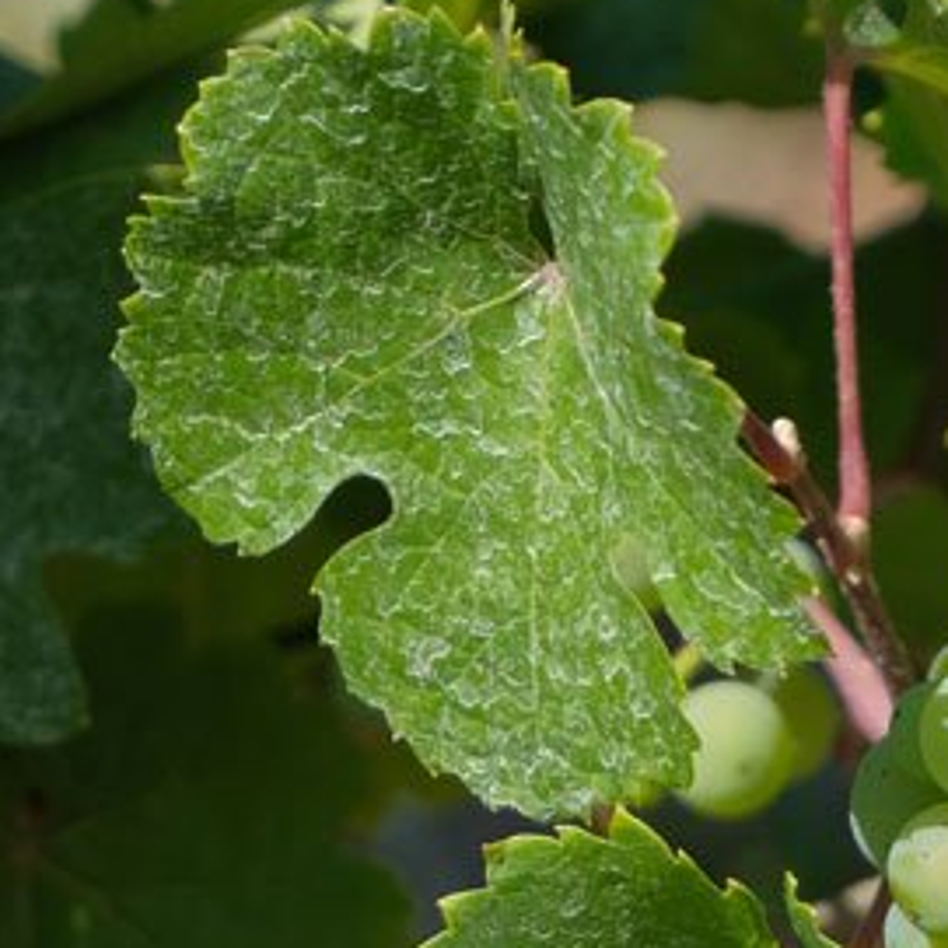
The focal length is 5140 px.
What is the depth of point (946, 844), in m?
0.493
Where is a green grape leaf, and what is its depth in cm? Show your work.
Pixel: (460, 400)
Edges: (257, 50), (676, 785)
Span in the image = √((676 − 257)² + (785 − 50)²) = 846 px
Actual span ≈ 8.3 cm
Distance = focal length × actual span ÷ span in the image = 5140 × 8.3 ÷ 846 = 50.4 cm
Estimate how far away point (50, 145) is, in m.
0.581
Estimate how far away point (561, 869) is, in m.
0.502
